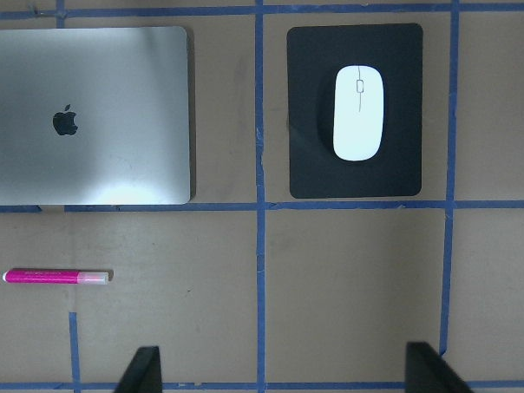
Are my finger tips less than 200 mm off from the mouse? Format: JSON
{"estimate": false}

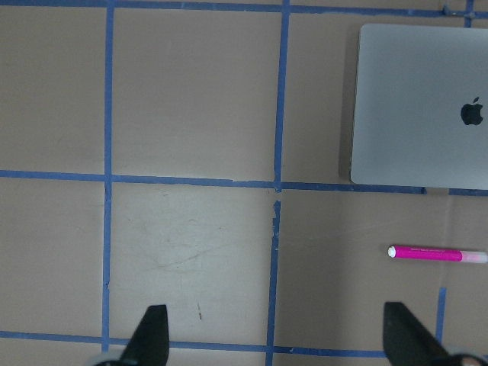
Are my finger tips less than 730 mm off from the notebook? Format: JSON
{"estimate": true}

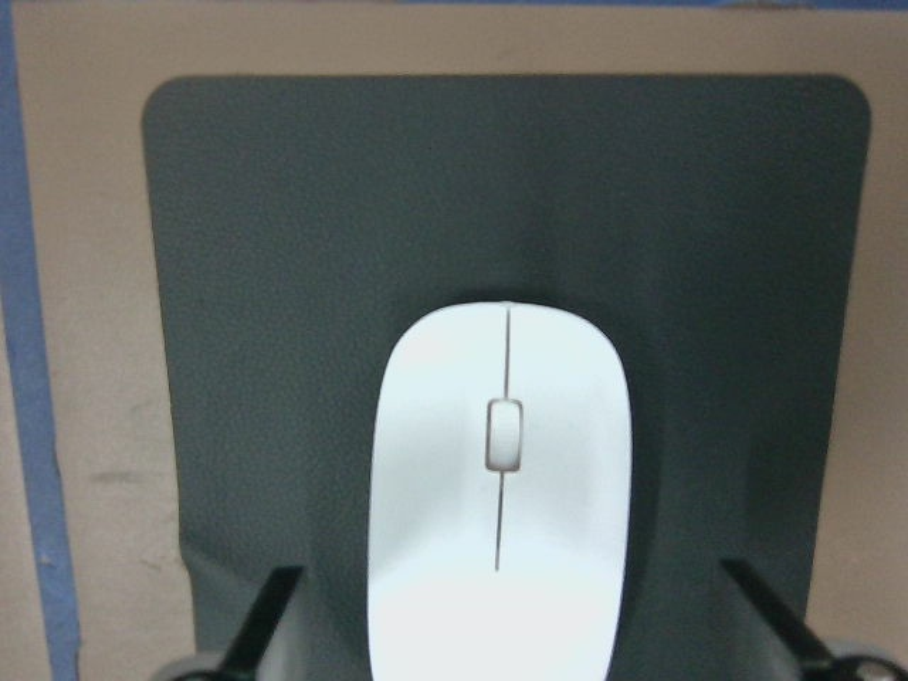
Are my finger tips less than 50 mm off from the mouse? Format: JSON
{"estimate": true}

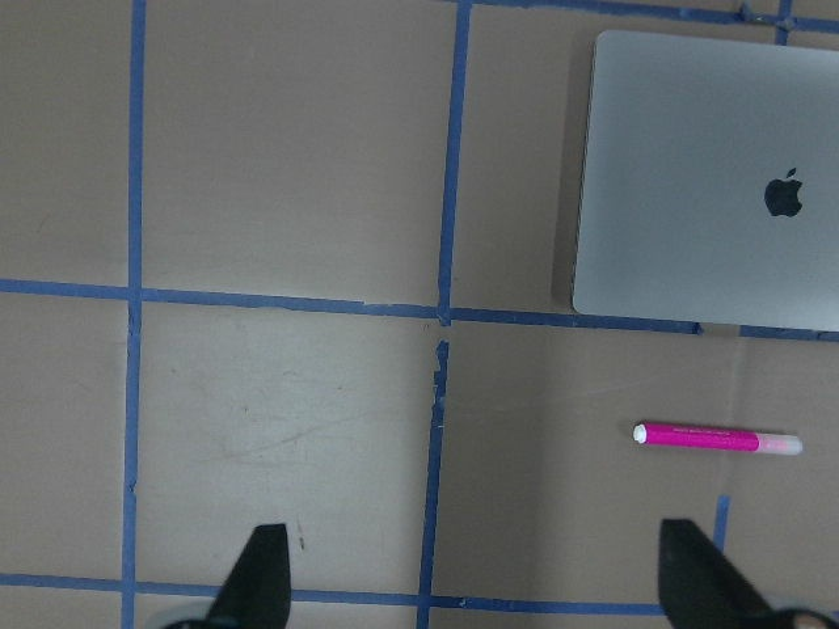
Are my finger tips less than 200 mm off from the notebook? Format: JSON
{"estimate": false}

